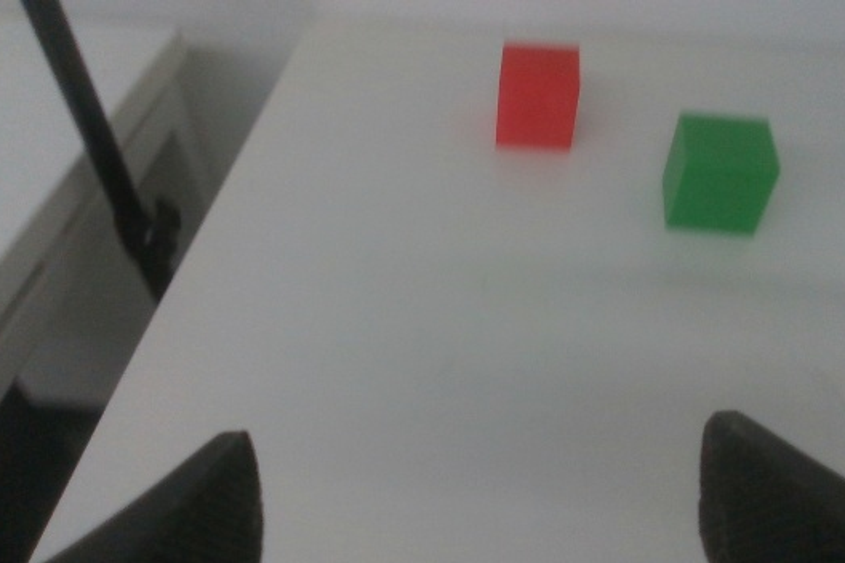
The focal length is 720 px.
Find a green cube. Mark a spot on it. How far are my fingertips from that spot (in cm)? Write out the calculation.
Where the fingertips would meet: pixel (494, 465), depth ≈ 11.9 cm
Green cube: pixel (722, 170), depth ≈ 39.2 cm
Ahead = object depth - fingertip depth = 39.2 - 11.9 = 27.3 cm
Right of the fingertips ≈ 13.2 cm
Down from the fingertips ≈ -9.4 cm
Distance = sqrt(ahead^2 + right^2 + down^2) = sqrt(27.3^2 + 13.2^2 + (-9.4)^2) = 31.7 cm
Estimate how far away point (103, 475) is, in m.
0.32
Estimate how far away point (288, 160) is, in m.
0.47
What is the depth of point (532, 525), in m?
0.30
